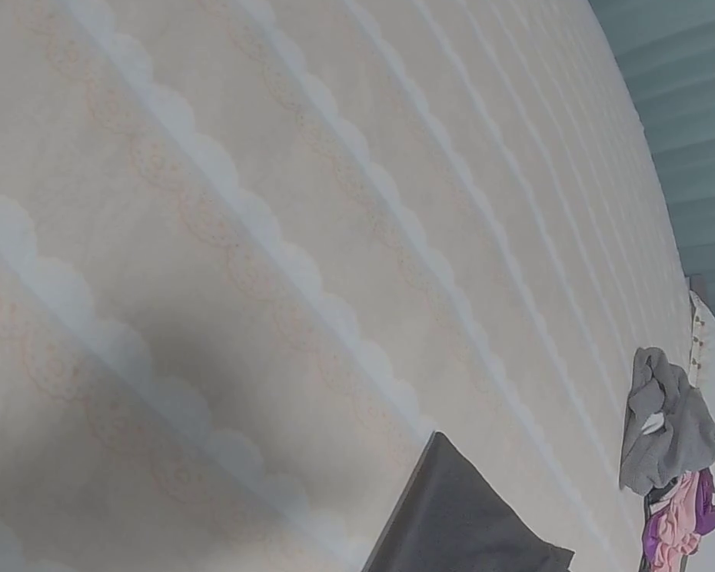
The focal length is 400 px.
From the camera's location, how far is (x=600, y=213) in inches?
19.32

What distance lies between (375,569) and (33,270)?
194mm

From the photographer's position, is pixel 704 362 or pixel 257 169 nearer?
pixel 257 169

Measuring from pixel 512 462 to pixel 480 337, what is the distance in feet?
0.329

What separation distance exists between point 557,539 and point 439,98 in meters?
0.388

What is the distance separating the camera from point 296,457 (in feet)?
0.521

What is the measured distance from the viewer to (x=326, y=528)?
15.9 centimetres

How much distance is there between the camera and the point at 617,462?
1.392 ft

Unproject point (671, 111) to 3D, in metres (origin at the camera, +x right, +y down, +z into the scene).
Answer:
(1.008, -0.653, 1.103)

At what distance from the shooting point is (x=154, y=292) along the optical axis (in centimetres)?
14.0

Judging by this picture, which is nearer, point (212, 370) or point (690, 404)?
point (212, 370)

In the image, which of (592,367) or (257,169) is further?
(592,367)

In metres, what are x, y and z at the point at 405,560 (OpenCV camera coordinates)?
(0.023, 0.137, 0.169)

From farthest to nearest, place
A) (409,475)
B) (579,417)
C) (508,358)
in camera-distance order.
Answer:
(579,417), (508,358), (409,475)

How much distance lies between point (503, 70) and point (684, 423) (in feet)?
1.633

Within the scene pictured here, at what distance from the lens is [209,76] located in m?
0.171

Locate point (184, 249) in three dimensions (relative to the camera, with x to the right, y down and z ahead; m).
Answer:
(-0.066, -0.016, 0.151)

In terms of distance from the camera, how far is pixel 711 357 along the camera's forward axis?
0.932m

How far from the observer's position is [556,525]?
0.296m

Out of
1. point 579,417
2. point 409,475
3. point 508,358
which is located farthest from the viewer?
point 579,417

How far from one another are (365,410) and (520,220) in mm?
223

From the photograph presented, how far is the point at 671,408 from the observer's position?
46.3 centimetres
